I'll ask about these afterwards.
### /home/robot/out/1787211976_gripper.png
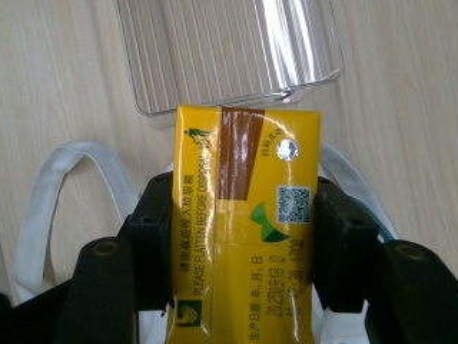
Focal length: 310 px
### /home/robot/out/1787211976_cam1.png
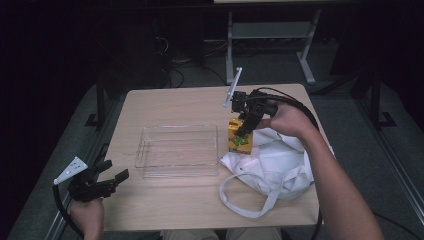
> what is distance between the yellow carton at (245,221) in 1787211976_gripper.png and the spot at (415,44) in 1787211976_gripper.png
343 millimetres
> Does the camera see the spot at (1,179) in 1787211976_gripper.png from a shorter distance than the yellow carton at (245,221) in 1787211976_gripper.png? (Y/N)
N
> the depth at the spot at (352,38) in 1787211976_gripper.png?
321 millimetres
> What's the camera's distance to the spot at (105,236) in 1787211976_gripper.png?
288 millimetres
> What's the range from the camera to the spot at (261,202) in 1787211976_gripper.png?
83 millimetres
